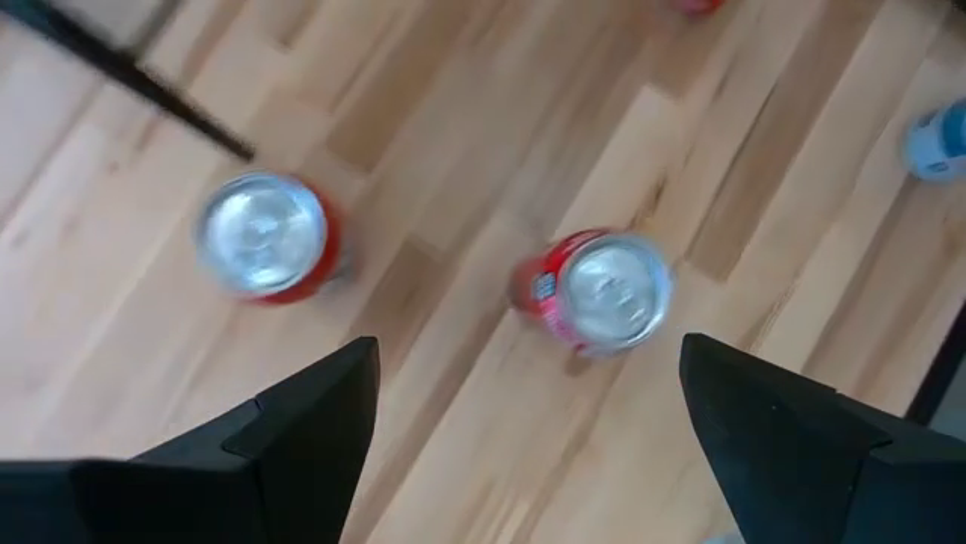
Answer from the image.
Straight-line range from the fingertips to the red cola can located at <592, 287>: 5.2 inches.
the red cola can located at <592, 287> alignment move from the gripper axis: Right: 1.6 inches, down: 1.2 inches.
